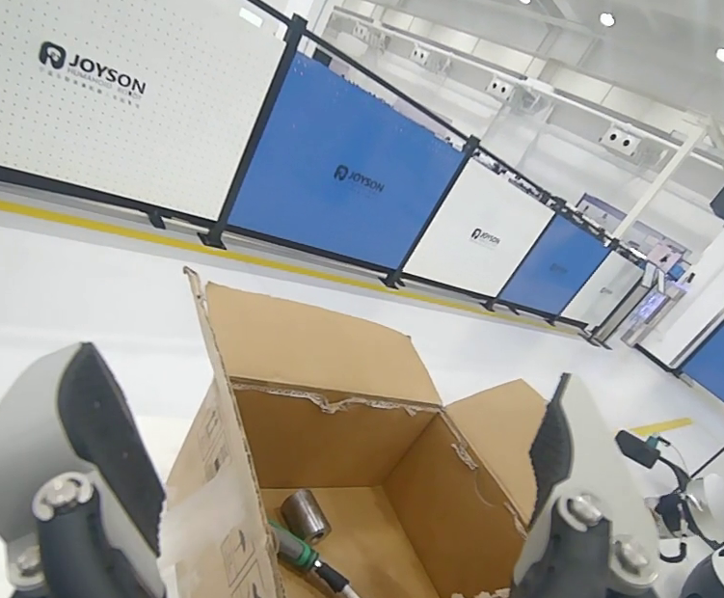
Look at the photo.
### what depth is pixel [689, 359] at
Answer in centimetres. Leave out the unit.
634

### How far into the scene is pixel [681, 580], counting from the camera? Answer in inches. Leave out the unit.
79

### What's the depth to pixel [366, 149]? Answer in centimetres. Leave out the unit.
277

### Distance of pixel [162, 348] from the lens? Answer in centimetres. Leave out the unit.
160

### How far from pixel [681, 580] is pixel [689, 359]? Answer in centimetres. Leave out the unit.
528

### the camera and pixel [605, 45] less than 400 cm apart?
no

